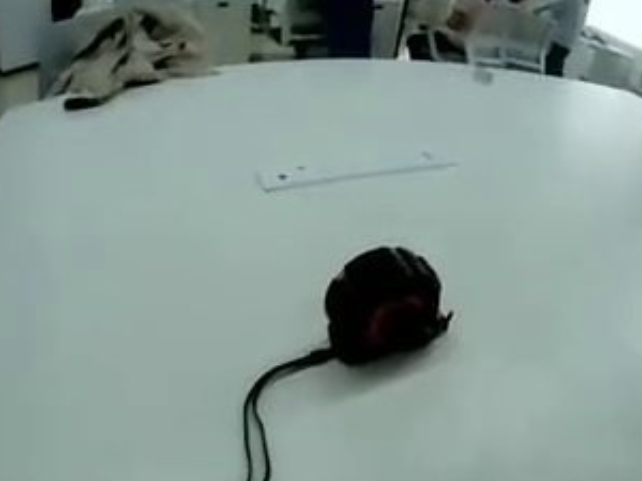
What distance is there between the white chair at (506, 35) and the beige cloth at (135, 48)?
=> 2927 millimetres
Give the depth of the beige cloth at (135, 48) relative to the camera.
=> 802 millimetres
